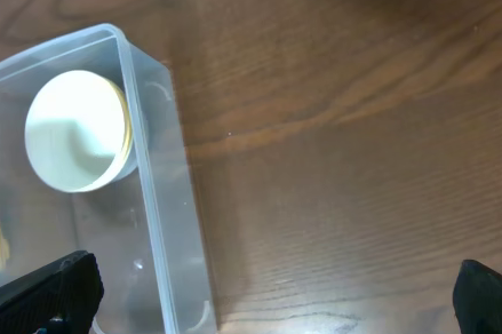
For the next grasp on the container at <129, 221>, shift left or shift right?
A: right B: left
B: left
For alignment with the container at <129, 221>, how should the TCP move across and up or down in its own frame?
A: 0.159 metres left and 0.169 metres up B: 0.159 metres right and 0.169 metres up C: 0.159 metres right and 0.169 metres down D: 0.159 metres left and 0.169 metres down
D: 0.159 metres left and 0.169 metres down
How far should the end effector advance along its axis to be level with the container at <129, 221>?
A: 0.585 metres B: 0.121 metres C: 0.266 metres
C: 0.266 metres
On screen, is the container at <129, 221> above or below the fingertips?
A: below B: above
B: above
